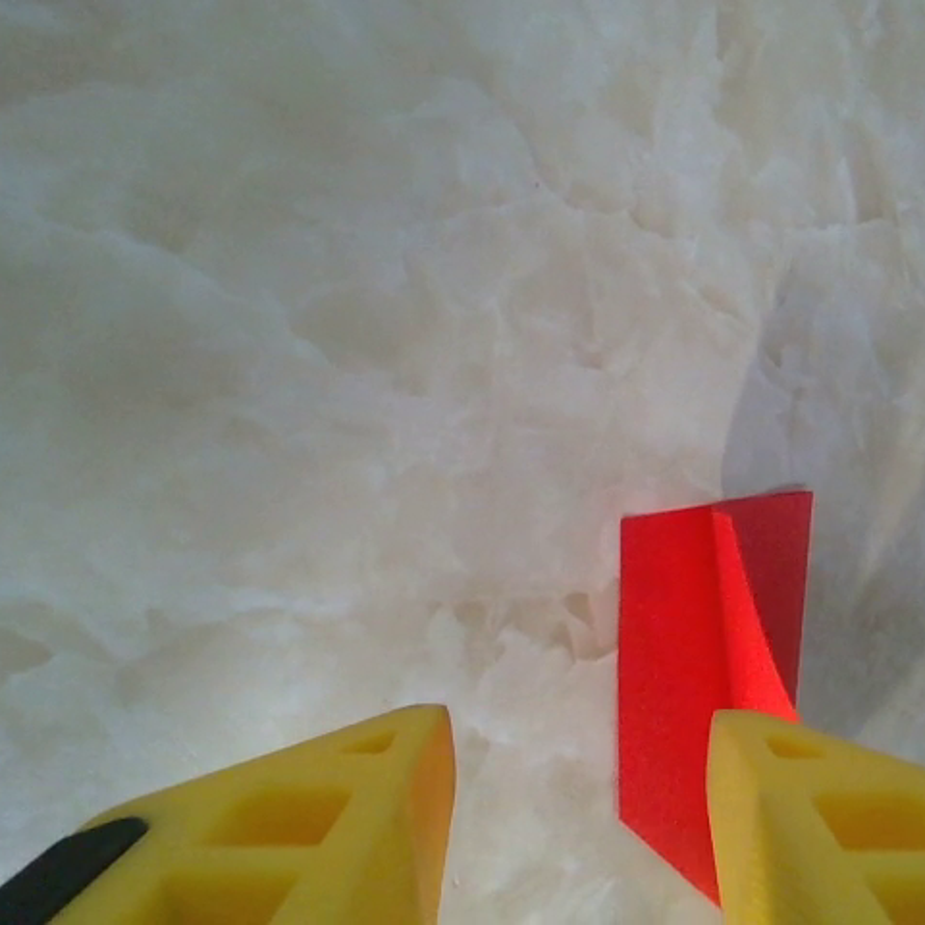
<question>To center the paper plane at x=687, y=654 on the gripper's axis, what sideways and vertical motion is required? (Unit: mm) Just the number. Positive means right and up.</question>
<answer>36, -95</answer>
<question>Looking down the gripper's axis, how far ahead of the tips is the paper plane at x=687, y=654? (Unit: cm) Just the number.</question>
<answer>13.1</answer>
